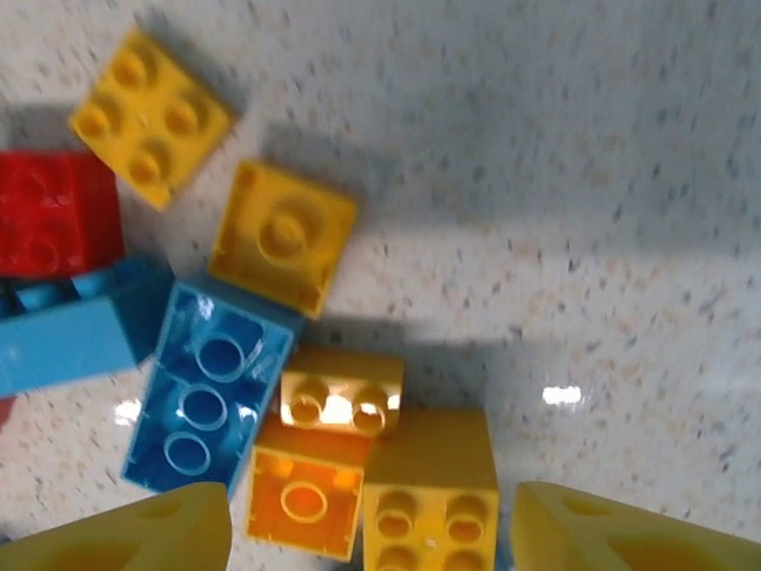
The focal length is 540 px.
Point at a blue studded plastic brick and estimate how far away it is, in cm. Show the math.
Position in the image: (226, 342)
Opposite edges: (152, 372), (261, 415)
Apparent span = √((261 − 152)² + (415 − 372)²) = 117 px
True span ≈ 3.1 cm
Depth = focal length × true span ÷ apparent span = 540 × 3.1 ÷ 117 = 14.3 cm
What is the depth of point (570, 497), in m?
0.082
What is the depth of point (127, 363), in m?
0.133
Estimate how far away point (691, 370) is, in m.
0.147
